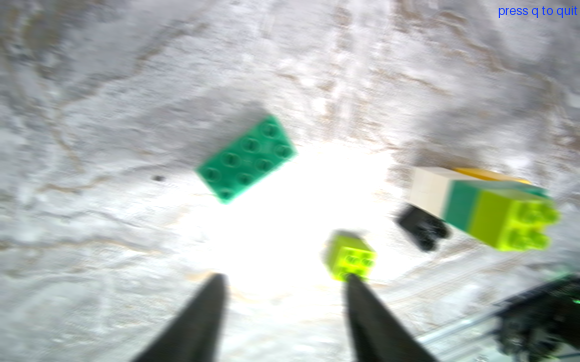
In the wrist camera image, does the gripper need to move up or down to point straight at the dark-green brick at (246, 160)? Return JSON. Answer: {"result": "up"}
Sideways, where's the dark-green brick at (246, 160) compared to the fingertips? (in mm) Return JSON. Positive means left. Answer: {"left_mm": 27}
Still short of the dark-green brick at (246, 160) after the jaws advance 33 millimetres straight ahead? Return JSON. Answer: {"result": true}
